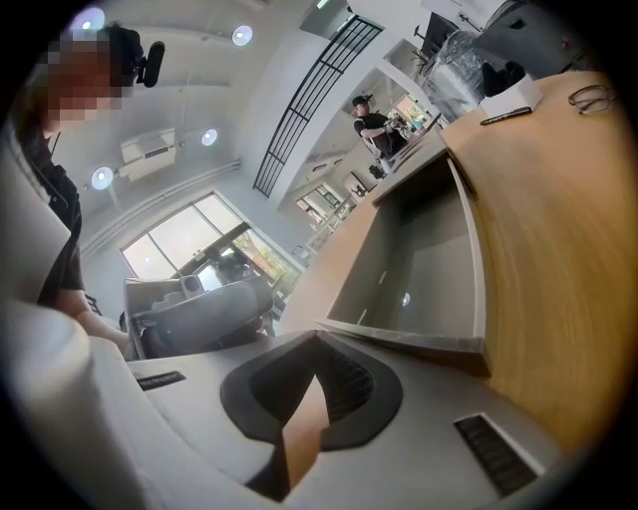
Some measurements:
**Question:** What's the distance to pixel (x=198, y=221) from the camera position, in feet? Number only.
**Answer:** 13.7

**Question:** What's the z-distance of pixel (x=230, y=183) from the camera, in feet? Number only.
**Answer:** 16.8

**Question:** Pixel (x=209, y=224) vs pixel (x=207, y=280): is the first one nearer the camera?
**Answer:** no

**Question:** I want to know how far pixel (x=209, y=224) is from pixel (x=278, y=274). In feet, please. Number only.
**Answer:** 9.6

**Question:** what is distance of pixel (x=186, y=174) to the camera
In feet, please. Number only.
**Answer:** 12.3

